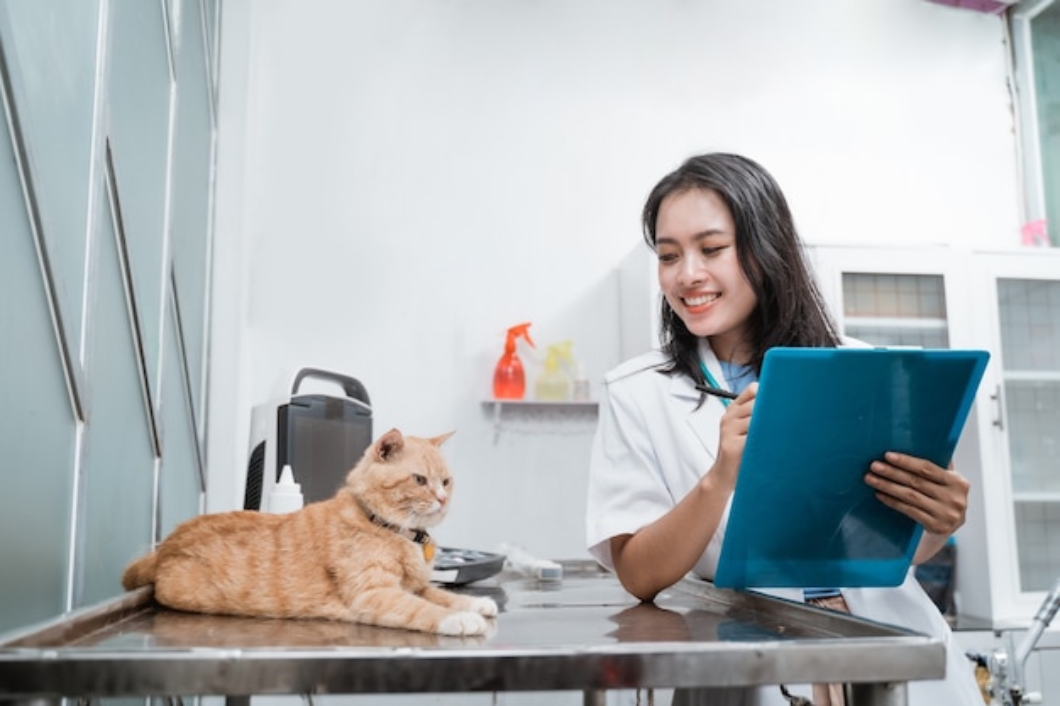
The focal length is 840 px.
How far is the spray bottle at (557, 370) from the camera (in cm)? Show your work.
Edges: (558, 342), (552, 401)
Actual size ≈ 20.2 cm
Size in the image = √((558 - 552)² + (401 - 342)²) = 59 px
Depth = focal length · actual size / size in the image = 840 · 20.2 / 59 = 287.6 cm
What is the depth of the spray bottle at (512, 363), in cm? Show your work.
Edges: (521, 323), (506, 401)
Actual size ≈ 26.3 cm
Size in the image = √((521 - 506)² + (401 - 323)²) = 79 px
Depth = focal length · actual size / size in the image = 840 · 26.3 / 79 = 279.6 cm
